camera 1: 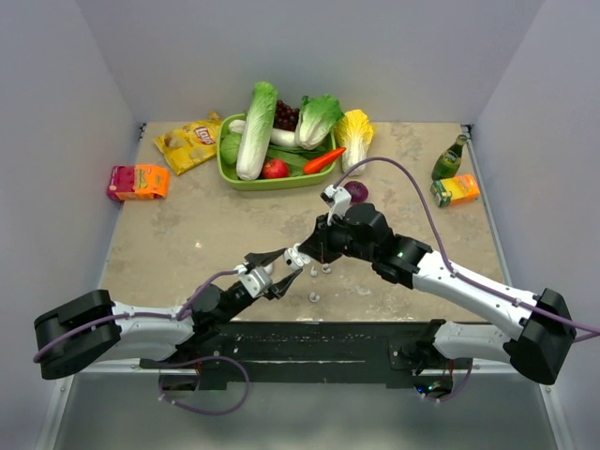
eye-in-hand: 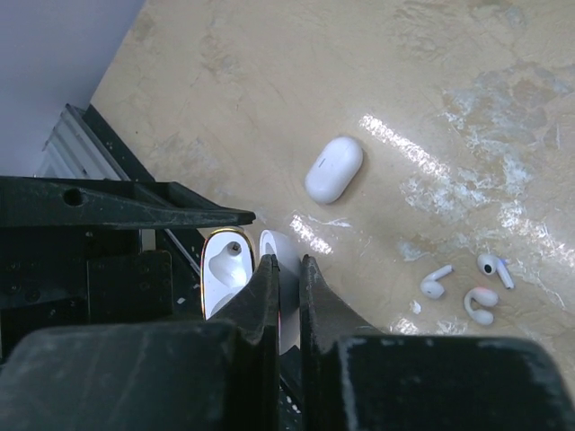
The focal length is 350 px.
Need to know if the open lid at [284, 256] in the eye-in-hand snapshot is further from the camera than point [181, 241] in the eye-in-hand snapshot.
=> Nope
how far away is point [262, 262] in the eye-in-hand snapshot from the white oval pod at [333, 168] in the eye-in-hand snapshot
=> Around 8.1 inches
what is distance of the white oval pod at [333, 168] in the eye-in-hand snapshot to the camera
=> Around 12.6 inches
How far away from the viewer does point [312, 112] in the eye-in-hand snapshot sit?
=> Around 14.5 inches
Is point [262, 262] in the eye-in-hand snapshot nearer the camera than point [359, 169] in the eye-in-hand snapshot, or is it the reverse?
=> Point [262, 262] in the eye-in-hand snapshot
